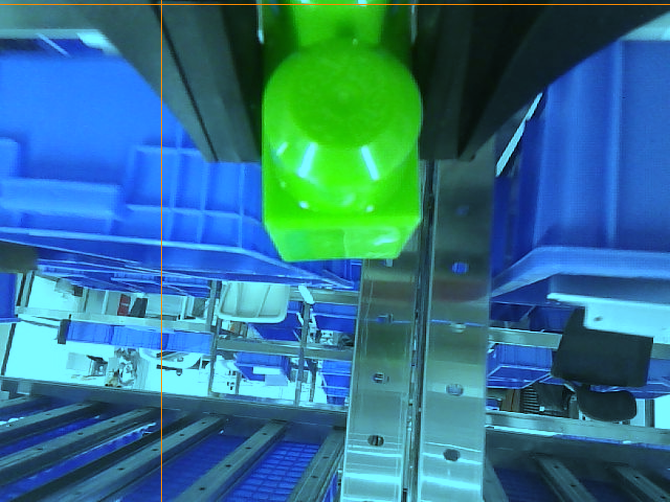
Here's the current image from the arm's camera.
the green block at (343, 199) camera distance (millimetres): 90
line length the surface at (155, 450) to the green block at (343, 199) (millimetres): 927
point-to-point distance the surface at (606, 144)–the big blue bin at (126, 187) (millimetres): 355
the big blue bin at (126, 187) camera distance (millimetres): 423
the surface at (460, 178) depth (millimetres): 469
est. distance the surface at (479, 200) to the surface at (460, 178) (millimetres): 36
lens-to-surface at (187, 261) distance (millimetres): 849
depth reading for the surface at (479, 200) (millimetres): 445
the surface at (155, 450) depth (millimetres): 899
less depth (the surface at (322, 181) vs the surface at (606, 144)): surface at (322, 181)
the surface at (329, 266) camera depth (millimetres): 746
